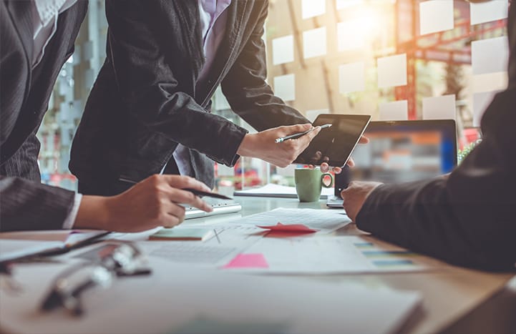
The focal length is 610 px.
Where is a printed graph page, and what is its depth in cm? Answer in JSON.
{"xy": [328, 257], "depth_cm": 73.9}
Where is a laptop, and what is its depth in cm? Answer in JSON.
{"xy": [401, 154], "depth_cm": 130.7}
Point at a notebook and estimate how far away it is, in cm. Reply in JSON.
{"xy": [183, 234], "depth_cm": 86.9}
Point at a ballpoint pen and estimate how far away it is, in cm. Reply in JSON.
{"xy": [190, 190], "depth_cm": 88.3}
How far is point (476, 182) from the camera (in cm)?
70.8
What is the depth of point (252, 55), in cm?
150.2
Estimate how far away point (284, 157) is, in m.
1.192
